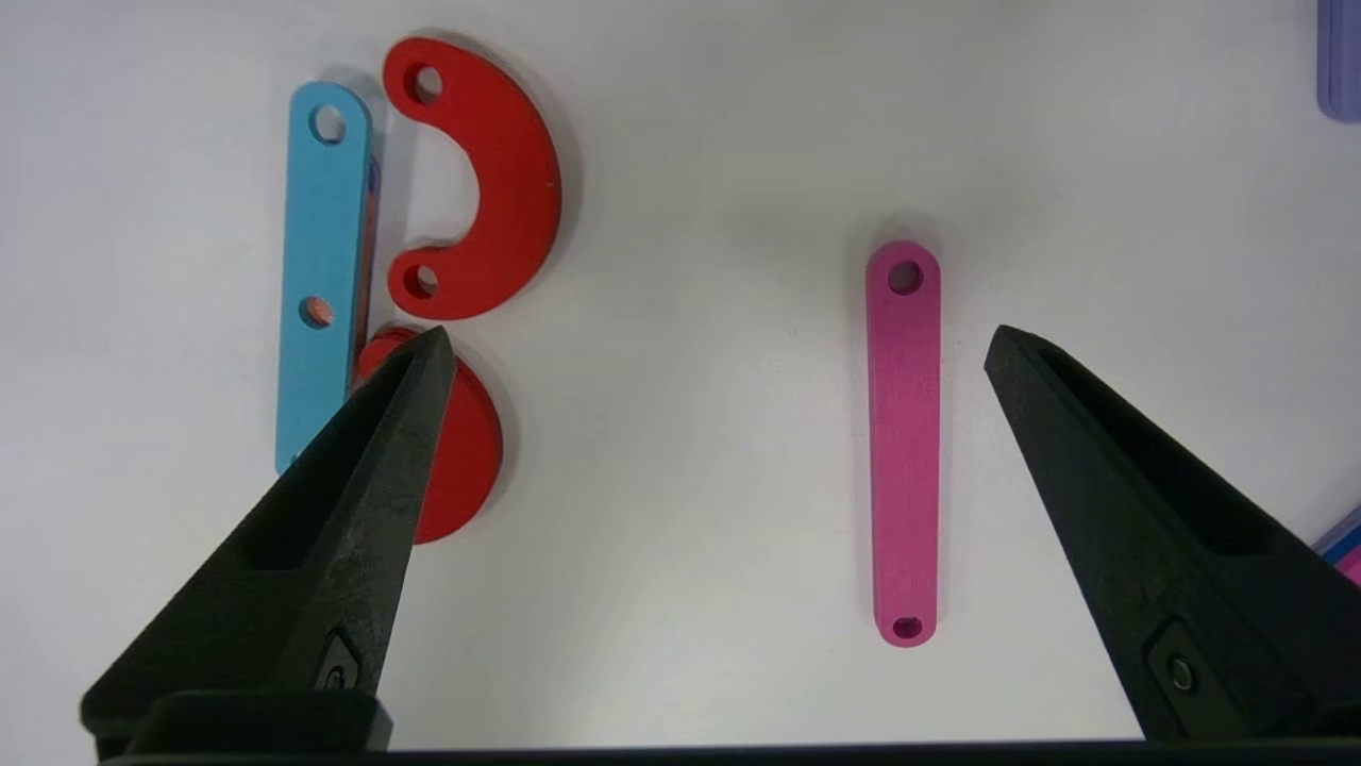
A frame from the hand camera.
Is the pink strip more than 4.7 cm in width?
A) No B) Yes
Answer: A
Can you tell how far the pink strip is from the camera?
A) 10.9 cm B) 19.2 cm
Answer: B
